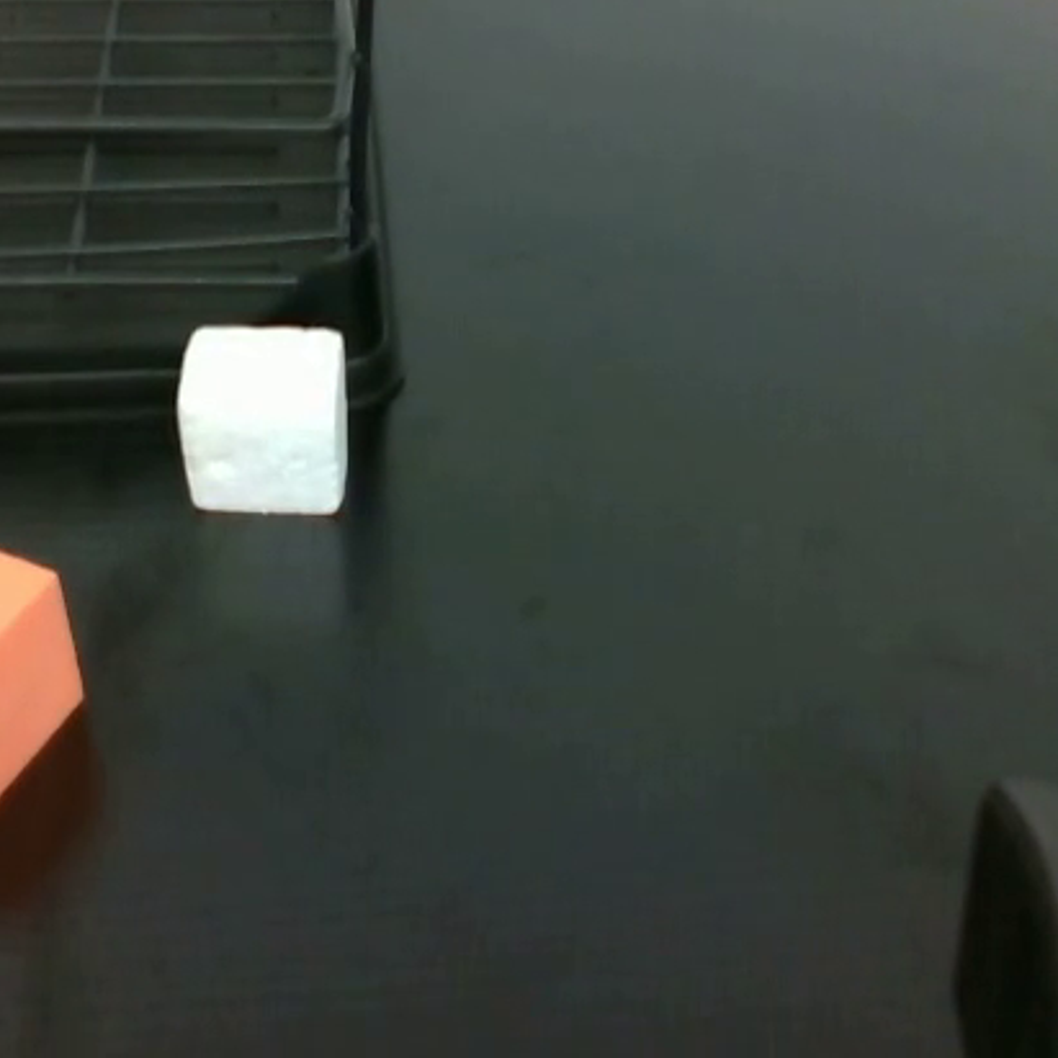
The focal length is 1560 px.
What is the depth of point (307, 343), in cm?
36.6
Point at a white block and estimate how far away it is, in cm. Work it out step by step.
Pixel: (258, 395)
Edges: (262, 328), (262, 513)
Apparent size = 513 − 328 = 185 px
Real size ≈ 4.4 cm
Distance = focal length × real size ÷ apparent size = 1560 × 4.4 ÷ 185 = 37.1 cm
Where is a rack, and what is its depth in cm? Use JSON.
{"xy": [1, 119], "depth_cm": 46.6}
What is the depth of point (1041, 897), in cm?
9.8
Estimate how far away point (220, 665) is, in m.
0.333
